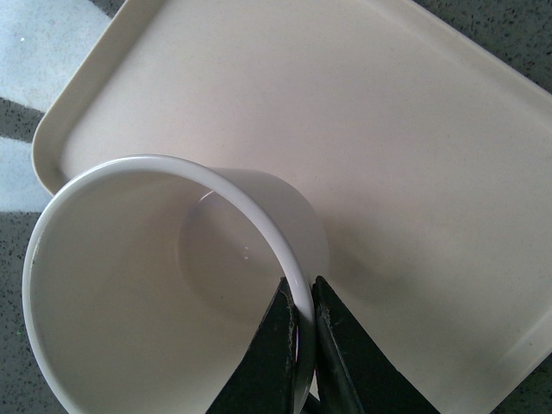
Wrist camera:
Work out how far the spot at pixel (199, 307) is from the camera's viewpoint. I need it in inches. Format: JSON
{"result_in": 6.9}
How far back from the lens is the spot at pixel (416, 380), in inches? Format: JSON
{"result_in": 7.4}
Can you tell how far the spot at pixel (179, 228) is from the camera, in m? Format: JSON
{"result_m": 0.184}
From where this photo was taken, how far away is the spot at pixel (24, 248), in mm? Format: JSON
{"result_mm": 237}
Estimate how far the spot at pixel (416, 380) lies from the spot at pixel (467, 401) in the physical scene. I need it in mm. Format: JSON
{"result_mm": 26}
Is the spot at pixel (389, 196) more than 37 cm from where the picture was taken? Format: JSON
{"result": false}
